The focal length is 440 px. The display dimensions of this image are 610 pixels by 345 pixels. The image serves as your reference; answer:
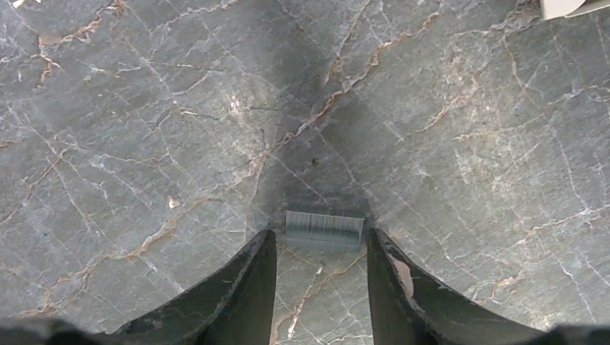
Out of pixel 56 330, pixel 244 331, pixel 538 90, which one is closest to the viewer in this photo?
pixel 56 330

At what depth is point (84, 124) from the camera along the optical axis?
0.484ft

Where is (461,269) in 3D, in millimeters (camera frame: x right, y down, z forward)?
(55, 34, 150)

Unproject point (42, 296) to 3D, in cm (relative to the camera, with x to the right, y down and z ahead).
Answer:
(-10.0, 4.7, 16.9)

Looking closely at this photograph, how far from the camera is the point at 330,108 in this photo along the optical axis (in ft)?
0.45

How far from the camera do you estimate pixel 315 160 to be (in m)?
0.14

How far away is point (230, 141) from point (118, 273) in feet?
0.22

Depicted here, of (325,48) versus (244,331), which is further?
(325,48)

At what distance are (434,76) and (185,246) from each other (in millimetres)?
102

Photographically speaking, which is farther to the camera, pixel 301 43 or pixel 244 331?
pixel 301 43

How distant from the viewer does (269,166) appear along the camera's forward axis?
0.15 meters

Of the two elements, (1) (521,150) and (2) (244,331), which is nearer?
(2) (244,331)

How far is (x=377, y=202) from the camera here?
146 mm

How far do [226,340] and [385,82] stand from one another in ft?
0.30

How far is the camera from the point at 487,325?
71mm

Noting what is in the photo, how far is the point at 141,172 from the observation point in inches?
5.92

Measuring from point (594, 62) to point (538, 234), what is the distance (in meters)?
0.06

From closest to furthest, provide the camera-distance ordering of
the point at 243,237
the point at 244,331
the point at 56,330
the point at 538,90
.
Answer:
the point at 56,330
the point at 244,331
the point at 538,90
the point at 243,237

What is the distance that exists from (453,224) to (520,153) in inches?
1.24

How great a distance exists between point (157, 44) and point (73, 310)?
107mm

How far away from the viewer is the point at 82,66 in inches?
5.57

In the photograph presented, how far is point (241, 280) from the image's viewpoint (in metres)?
0.10

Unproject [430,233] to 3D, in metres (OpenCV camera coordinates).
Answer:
(0.043, 0.021, 0.147)
